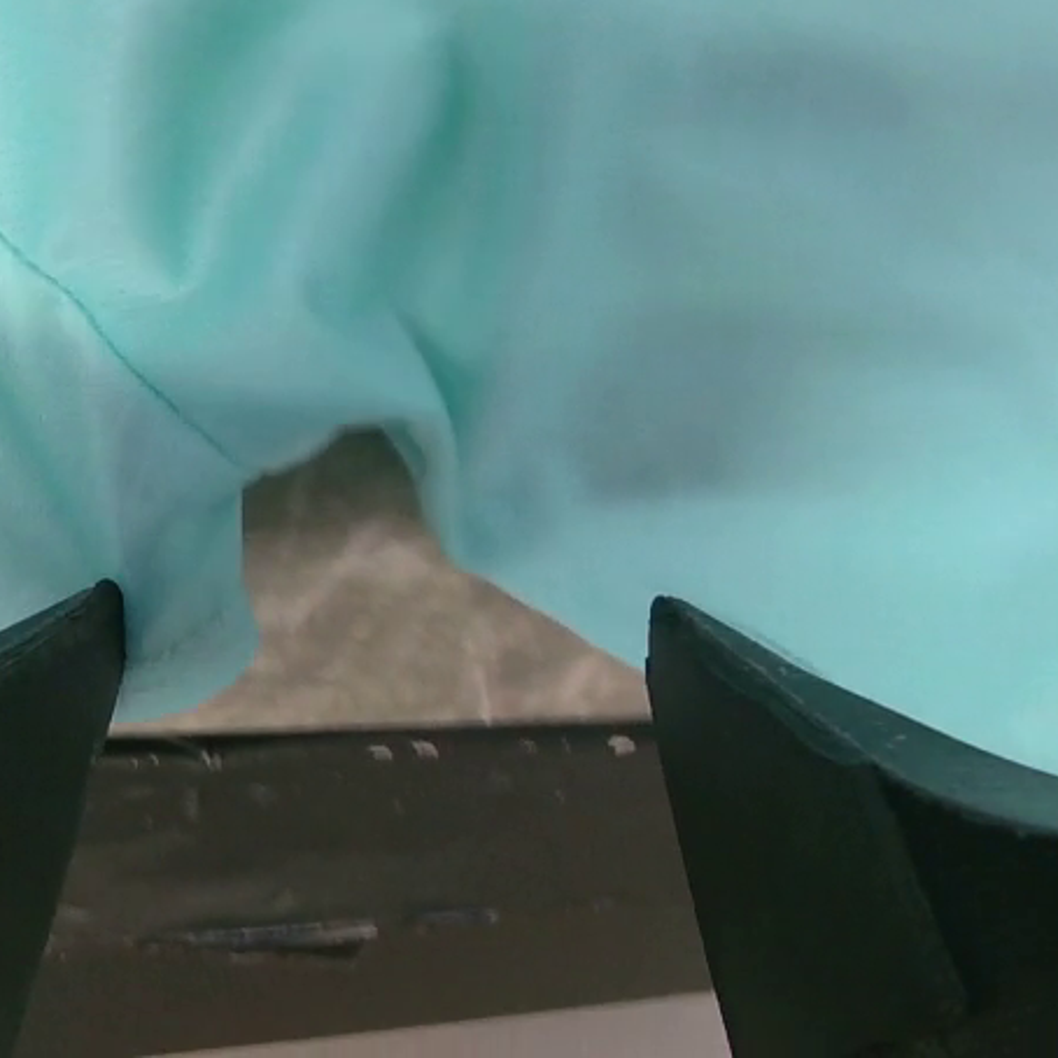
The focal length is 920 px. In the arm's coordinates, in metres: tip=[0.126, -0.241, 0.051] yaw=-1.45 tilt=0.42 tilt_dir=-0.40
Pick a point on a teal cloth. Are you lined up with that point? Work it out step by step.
Teal cloth: at (730, 266)
Going straight down, the gripper lands at: (345, 491)
Offset right in the picture ≈ 0.076 m
Offset up in the picture ≈ 0.043 m
Picture right, in the arm's axes = (cos(yaw), sin(yaw)) = (cos(-1.45), sin(-1.45)) = (0.121, -0.993)
Picture up, in the arm's axes = (-sin(yaw), cos(yaw)) = (0.993, 0.121)
Move = offset right × picture right + offset up × picture up = 0.076 × (0.121, -0.993) + 0.043 × (0.993, 0.121) = (0.052, -0.070) m
New position = tip + move = (0.126, -0.241) + (0.052, -0.070) = (0.178, -0.311) m
Distance to move = √(0.052² + (-0.070)²) = 0.087 m
Lined up (within 0.02 m)? 0.087 ≥ 0.02, so no
